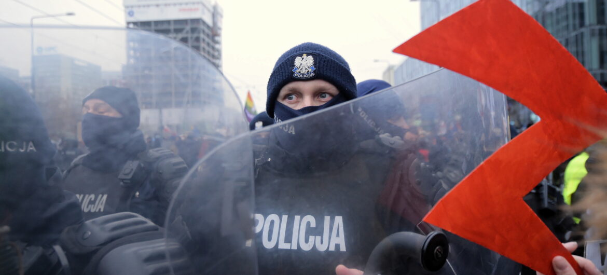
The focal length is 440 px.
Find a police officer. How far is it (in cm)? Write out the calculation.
Position in the image: (121, 160)
Opposite edges: (95, 90), (154, 222)
Size in the image = √((154 − 95)² + (222 − 90)²) = 145 px
Real size ≈ 56.0 cm
Distance = focal length × real size / size in the image = 440 × 56.0 / 145 = 169.9 cm
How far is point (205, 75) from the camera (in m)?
1.827
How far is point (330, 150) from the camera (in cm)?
185.8
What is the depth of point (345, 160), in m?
1.892
